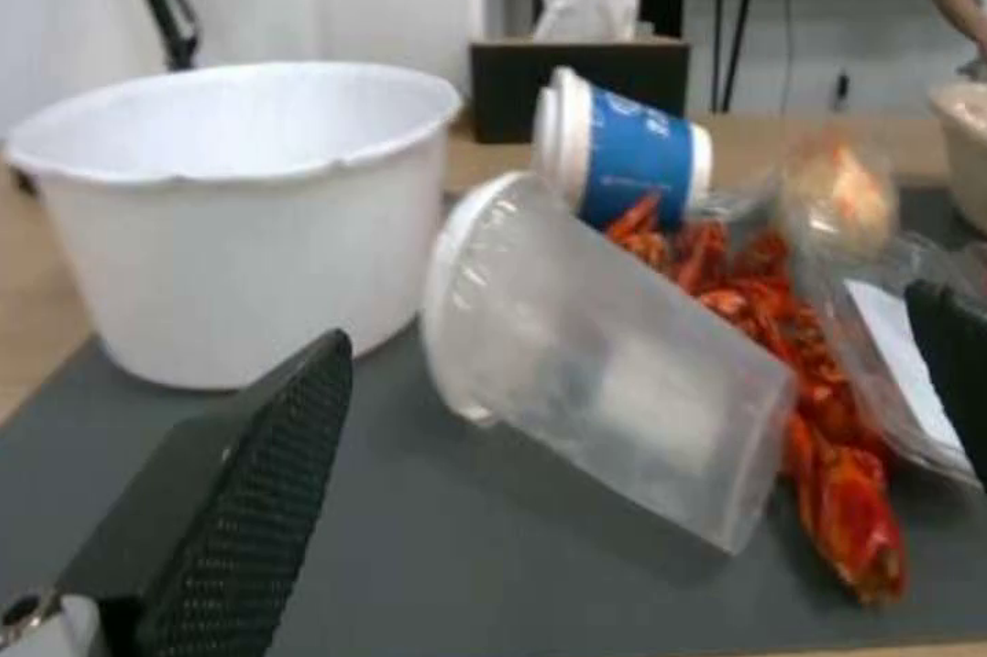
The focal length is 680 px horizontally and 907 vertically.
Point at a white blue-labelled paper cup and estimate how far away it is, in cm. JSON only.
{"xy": [602, 147], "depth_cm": 46.5}
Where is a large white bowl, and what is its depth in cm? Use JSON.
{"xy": [241, 209], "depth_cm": 29.2}
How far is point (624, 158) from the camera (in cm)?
47.1
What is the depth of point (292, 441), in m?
0.099
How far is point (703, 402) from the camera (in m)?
0.233
